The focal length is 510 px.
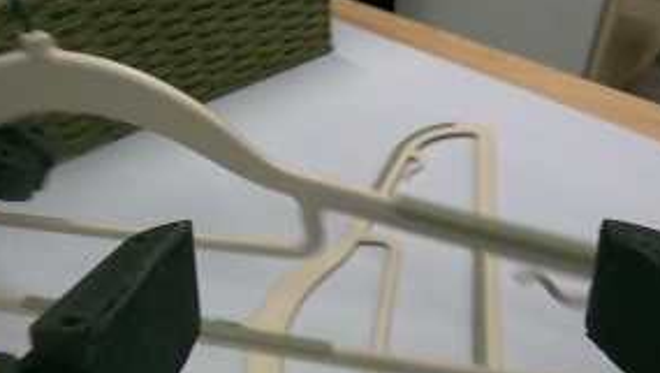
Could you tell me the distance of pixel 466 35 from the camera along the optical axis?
1.656 m

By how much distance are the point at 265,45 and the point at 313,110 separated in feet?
0.275

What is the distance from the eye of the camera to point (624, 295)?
86 mm

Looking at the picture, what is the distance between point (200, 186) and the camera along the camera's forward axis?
0.364m

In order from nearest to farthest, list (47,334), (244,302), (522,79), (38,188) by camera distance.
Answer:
(47,334) → (38,188) → (244,302) → (522,79)

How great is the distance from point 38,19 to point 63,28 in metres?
0.016

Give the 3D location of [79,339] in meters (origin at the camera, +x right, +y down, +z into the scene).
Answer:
(-0.031, 0.019, 0.062)

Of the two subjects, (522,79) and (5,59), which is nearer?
(5,59)

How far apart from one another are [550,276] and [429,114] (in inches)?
7.28

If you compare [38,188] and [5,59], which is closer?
[5,59]

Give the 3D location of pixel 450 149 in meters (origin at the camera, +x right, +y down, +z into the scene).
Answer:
(0.092, -0.028, 0.381)

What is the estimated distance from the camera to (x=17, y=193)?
0.179 m

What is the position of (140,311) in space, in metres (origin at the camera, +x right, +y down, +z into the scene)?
(-0.028, 0.019, 0.074)

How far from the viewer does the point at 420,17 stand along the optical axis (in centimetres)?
175.7

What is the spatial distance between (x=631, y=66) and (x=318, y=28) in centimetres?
147.1

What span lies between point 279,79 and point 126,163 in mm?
165

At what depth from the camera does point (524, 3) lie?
146.7cm

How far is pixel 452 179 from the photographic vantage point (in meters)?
0.353

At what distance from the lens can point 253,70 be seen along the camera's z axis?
0.473 metres

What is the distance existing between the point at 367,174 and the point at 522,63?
27.3cm

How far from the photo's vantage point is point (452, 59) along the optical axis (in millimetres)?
544

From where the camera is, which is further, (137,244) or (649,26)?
(649,26)

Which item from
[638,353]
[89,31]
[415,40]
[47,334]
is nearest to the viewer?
[47,334]
